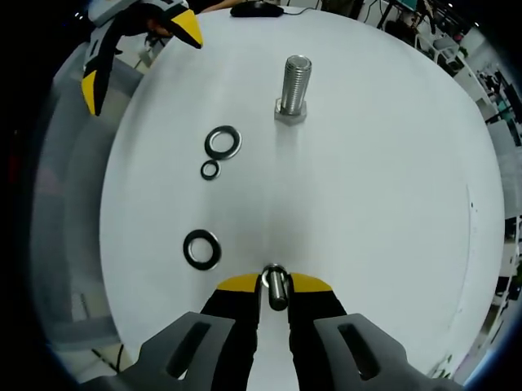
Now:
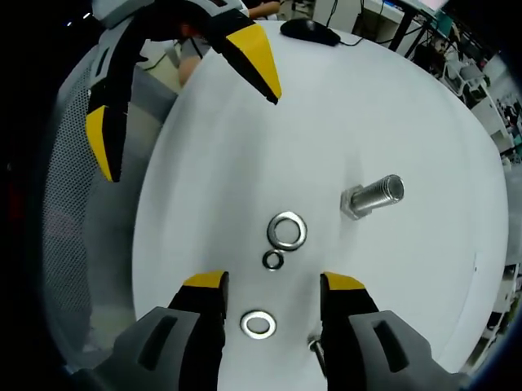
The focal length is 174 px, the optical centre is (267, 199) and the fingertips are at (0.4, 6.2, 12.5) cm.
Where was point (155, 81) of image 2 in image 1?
[129, 68]
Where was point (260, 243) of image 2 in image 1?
[199, 158]
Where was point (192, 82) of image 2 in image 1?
[158, 62]
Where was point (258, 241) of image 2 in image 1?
[198, 155]
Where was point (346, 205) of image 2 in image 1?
[278, 113]
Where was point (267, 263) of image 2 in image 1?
[204, 173]
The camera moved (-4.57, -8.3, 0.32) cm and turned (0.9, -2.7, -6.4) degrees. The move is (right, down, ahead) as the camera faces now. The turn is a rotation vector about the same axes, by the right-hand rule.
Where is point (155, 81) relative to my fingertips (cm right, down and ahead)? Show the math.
Match in image 1: (129, 68)
Lens distortion: too large to triangulate
Estimated depth ~ 15.1 cm
Right of the camera ~ -14.6 cm
Down from the camera ~ -15.3 cm
From the fingertips = (right, down, depth) - fingertips = (-14.6, -15.3, 15.1) - (0.4, 6.2, 12.5) = (-15.0, -21.5, 2.6) cm
Between the fingers? no
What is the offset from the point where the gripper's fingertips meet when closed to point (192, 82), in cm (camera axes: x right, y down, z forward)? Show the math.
Match in image 1: (158, 62)
Lens distortion: too large to triangulate
Estimated depth ~ 19.3 cm
Right of the camera ~ -10.8 cm
Down from the camera ~ -17.0 cm
From the fingertips = (right, down, depth) - fingertips = (-10.8, -17.0, 19.3) - (0.4, 6.2, 12.5) = (-11.2, -23.2, 6.8) cm
Between the fingers? no
